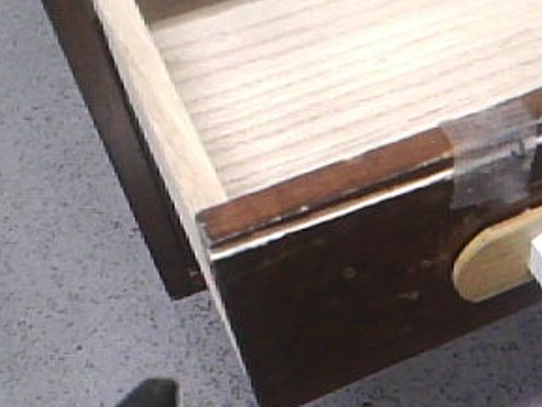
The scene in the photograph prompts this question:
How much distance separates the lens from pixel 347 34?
1.074 ft

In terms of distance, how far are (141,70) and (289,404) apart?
0.315 feet

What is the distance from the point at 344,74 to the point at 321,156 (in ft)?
0.12

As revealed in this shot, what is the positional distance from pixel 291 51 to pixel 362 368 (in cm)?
13.2

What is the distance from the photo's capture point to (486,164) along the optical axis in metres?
0.20

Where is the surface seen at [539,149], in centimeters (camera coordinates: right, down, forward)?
(5.9, -1.2, 19.8)

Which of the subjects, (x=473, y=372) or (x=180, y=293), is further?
(x=180, y=293)

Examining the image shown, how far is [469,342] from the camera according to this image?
0.37 m

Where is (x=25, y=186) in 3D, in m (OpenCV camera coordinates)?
(-0.120, -0.008, 0.474)

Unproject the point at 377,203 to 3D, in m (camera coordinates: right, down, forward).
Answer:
(0.022, 0.000, 0.191)

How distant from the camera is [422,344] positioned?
0.787ft

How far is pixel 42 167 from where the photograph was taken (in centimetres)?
48.0

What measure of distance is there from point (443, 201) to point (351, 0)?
6.21 inches

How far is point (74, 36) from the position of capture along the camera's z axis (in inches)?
12.12

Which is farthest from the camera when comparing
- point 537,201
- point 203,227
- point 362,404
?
point 362,404

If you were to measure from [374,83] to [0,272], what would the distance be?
0.21m

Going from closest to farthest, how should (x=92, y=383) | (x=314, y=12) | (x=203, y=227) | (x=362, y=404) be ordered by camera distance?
(x=203, y=227), (x=314, y=12), (x=362, y=404), (x=92, y=383)

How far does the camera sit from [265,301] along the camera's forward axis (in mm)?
202

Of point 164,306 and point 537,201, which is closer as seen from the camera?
point 537,201

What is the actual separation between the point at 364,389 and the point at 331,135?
0.392ft

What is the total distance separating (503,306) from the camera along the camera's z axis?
0.791 ft

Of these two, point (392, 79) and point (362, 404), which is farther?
point (362, 404)

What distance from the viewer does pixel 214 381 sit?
0.38m
